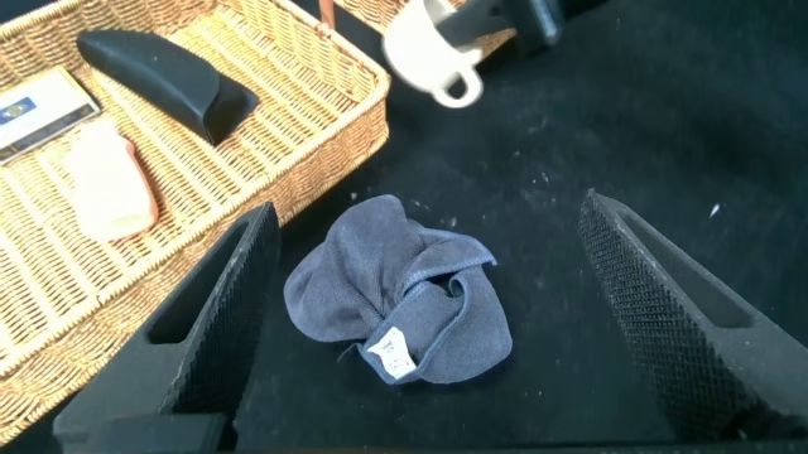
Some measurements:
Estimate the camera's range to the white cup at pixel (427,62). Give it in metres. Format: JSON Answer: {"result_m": 0.257}
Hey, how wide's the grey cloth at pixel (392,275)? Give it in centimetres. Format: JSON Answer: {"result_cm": 14.9}
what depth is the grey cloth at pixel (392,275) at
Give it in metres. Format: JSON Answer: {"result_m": 0.271}
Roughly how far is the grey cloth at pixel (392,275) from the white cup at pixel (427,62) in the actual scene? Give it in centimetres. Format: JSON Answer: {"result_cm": 13.9}
